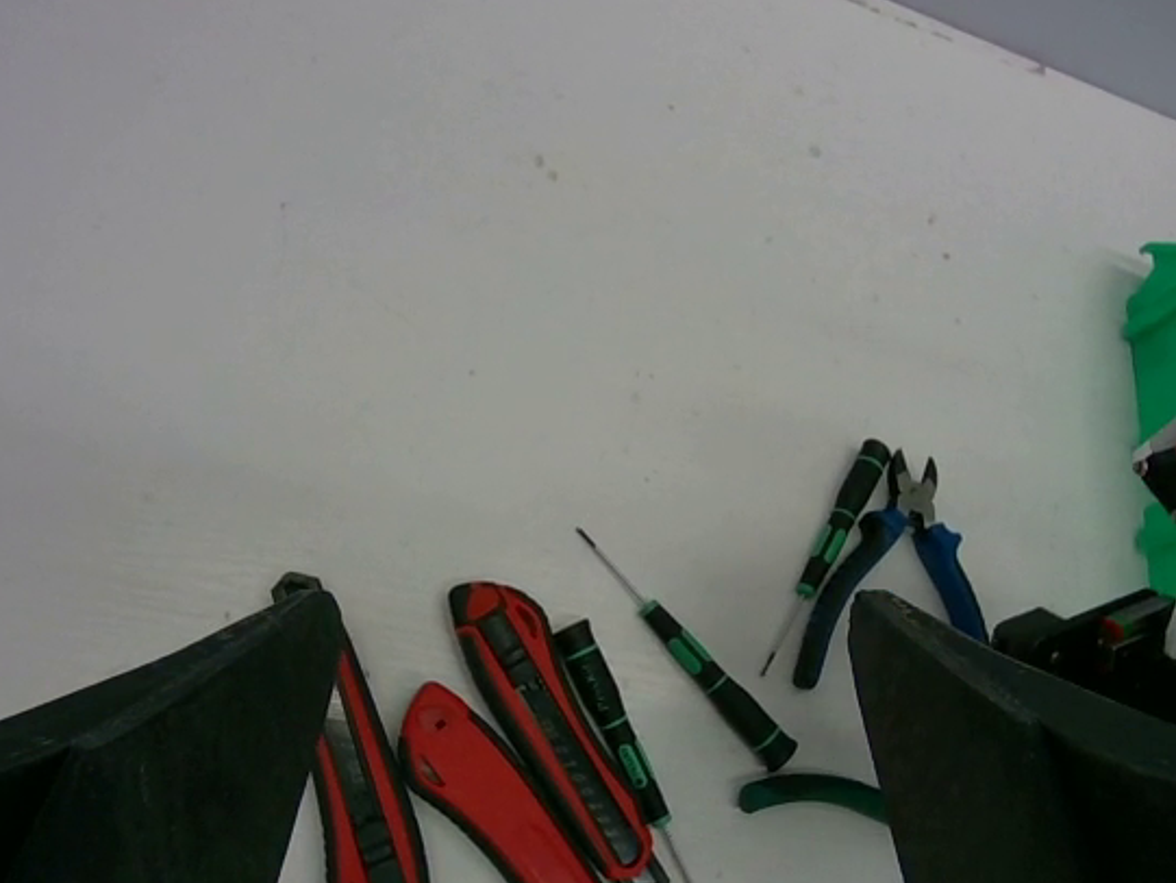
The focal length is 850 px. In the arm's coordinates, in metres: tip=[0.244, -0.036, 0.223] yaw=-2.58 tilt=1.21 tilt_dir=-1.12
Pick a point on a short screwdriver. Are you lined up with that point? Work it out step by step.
Short screwdriver: pixel (588, 666)
Where the gripper would land, going straight down: (457, 709)
Offset right in the image ≈ 0.057 m
Offset up in the image ≈ 0.021 m
Image right, in the arm's axes = (cos(yaw), sin(yaw)) = (cos(-2.58), sin(-2.58)) = (-0.846, -0.533)
Image up, in the arm's axes = (-sin(yaw), cos(yaw)) = (0.533, -0.846)
Move = offset right · image right + offset up · image up = 0.057 · (-0.846, -0.533) + 0.021 · (0.533, -0.846) = (-0.037, -0.048) m
Goal = tip + move = (0.244, -0.036) + (-0.037, -0.048) = (0.207, -0.084) m
Length of the move = √((-0.037)² + (-0.048)²) = 0.061 m
Lined up (within 0.02 m)? 0.061 ≥ 0.02, so no
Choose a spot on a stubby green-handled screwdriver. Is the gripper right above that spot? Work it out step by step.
Stubby green-handled screwdriver: pixel (872, 457)
Where the gripper would land, going straight down: (457, 709)
Offset right in the image ≈ 0.215 m
Offset up in the image ≈ 0.139 m
Image right, in the arm's axes = (cos(yaw), sin(yaw)) = (cos(-2.58), sin(-2.58)) = (-0.846, -0.533)
Image up, in the arm's axes = (-sin(yaw), cos(yaw)) = (0.533, -0.846)
Move = offset right · image right + offset up · image up = 0.215 · (-0.846, -0.533) + 0.139 · (0.533, -0.846) = (-0.108, -0.232) m
Goal = tip + move = (0.244, -0.036) + (-0.108, -0.232) = (0.136, -0.268) m
Length of the move = √((-0.108)² + (-0.232)²) = 0.256 m
Lined up (within 0.02 m)? 0.256 ≥ 0.02, so no
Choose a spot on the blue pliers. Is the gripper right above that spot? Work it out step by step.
Blue pliers: pixel (907, 512)
Where the gripper would land, going straight down: (457, 709)
Offset right in the image ≈ 0.232 m
Offset up in the image ≈ 0.109 m
Image right, in the arm's axes = (cos(yaw), sin(yaw)) = (cos(-2.58), sin(-2.58)) = (-0.846, -0.533)
Image up, in the arm's axes = (-sin(yaw), cos(yaw)) = (0.533, -0.846)
Move = offset right · image right + offset up · image up = 0.232 · (-0.846, -0.533) + 0.109 · (0.533, -0.846) = (-0.138, -0.216) m
Goal = tip + move = (0.244, -0.036) + (-0.138, -0.216) = (0.106, -0.252) m
Length of the move = √((-0.138)² + (-0.216)²) = 0.256 m
Lined up (within 0.02 m)? 0.256 ≥ 0.02, so no
